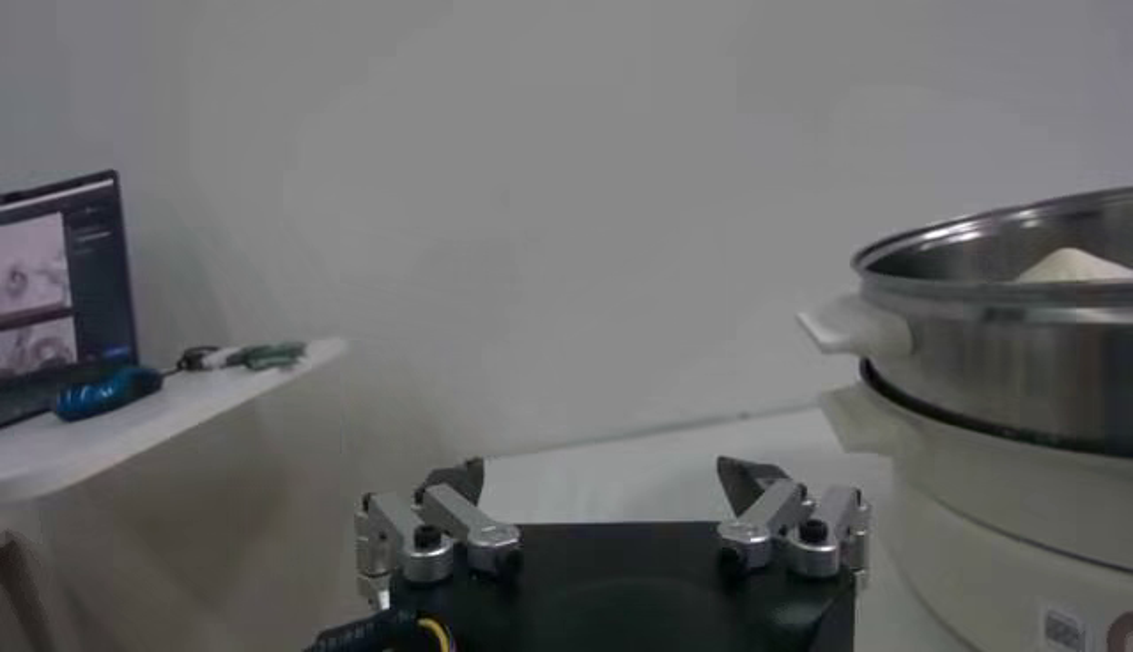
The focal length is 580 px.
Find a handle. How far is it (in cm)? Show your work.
Position in the image: (847, 325)
Endpoints: (802, 326), (907, 326)
Span in the image = 907 - 802 = 105 px
Physical span ≈ 6.0 cm
Depth = focal length × physical span / span in the image = 580 × 6.0 / 105 = 33.1 cm
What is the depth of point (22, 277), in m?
0.685
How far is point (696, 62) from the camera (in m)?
0.642
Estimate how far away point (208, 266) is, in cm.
77.8
